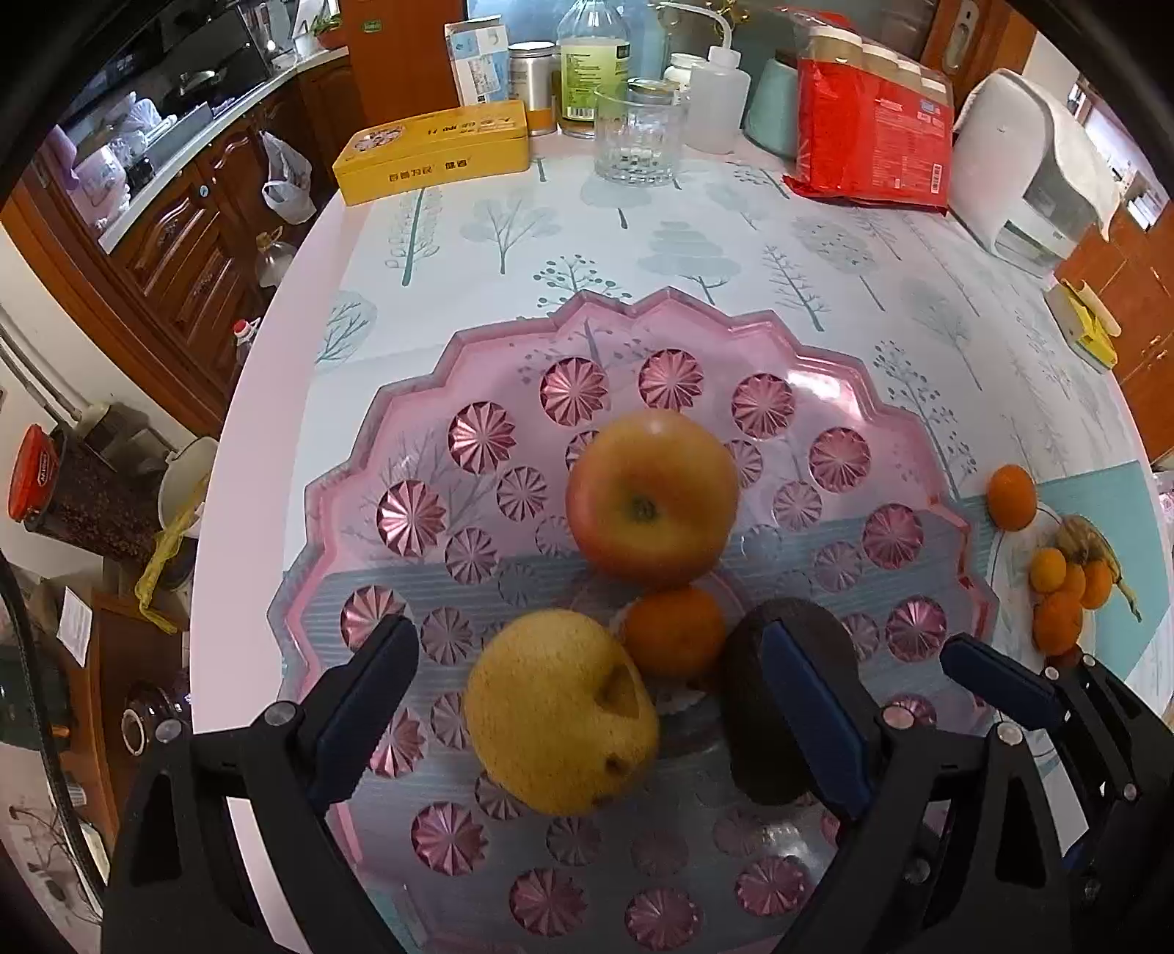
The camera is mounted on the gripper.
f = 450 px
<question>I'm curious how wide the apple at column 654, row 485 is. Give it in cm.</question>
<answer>The true width of the apple at column 654, row 485 is 5.9 cm.</answer>
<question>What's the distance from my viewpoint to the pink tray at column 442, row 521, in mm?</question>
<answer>The pink tray at column 442, row 521 sits 173 mm from the camera.</answer>
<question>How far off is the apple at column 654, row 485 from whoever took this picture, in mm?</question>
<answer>The apple at column 654, row 485 lies at roughly 145 mm from the camera.</answer>
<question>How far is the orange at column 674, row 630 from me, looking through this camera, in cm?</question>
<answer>Measured from the camera, the orange at column 674, row 630 is 15.6 cm away.</answer>
